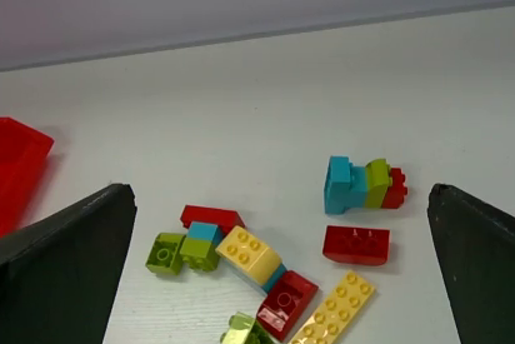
gripper-closest of the lime green brick near (x=164, y=259) and the yellow square brick near (x=316, y=337) ... yellow square brick
